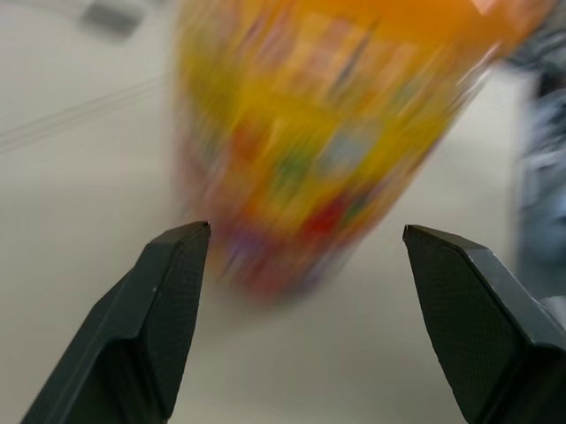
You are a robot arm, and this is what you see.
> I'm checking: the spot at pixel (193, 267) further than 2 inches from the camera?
yes
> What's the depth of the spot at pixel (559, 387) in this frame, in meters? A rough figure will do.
Roughly 0.06 meters from the viewpoint.
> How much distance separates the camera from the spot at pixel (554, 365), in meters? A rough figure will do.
Looks like 0.06 meters.
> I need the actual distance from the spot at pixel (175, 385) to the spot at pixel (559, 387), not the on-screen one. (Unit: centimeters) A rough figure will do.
That's roughly 7 centimeters.
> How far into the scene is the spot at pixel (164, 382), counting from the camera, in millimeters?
It's 67 millimeters away.
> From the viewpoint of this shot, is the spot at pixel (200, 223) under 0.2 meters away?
yes
